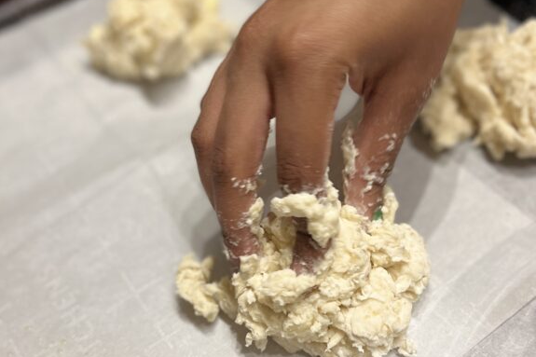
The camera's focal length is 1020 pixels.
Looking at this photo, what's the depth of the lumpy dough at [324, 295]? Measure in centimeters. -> Its depth is about 35.8 centimeters.
